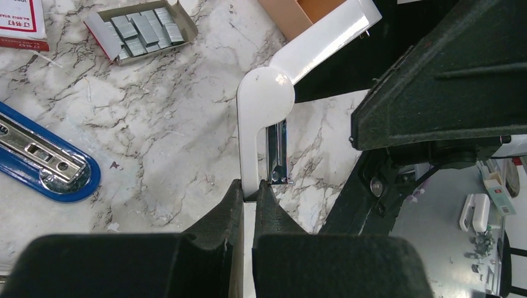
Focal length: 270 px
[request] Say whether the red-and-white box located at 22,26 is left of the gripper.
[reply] yes
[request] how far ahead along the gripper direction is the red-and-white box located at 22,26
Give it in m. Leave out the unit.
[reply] 0.095
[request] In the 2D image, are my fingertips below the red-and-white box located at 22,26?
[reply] yes
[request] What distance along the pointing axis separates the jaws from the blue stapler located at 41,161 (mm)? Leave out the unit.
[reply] 17
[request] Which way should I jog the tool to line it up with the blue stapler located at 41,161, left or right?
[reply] left
